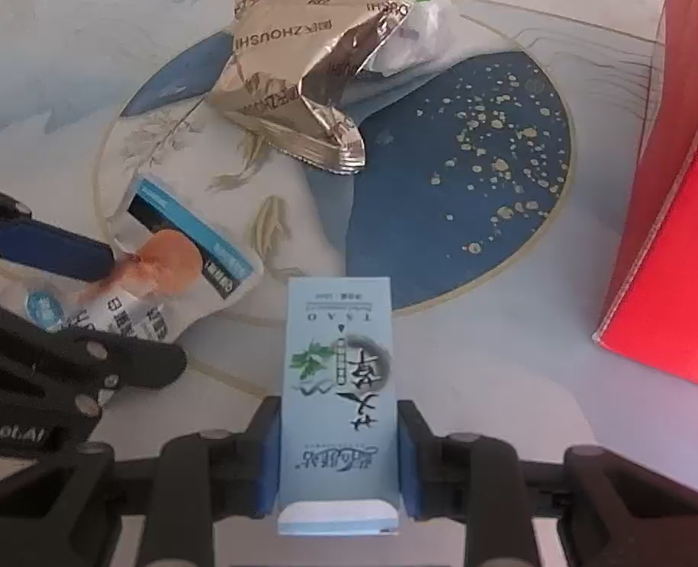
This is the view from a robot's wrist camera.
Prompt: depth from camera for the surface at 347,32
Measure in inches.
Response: around 9.4 inches

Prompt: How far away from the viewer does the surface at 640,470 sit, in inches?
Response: around 3.1 inches

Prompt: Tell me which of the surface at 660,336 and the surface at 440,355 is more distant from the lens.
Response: the surface at 440,355

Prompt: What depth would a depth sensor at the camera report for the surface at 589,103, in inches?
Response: around 10.6 inches

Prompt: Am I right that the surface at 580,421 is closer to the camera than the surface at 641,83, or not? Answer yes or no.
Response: yes

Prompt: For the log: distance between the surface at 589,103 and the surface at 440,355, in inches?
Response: around 6.6 inches

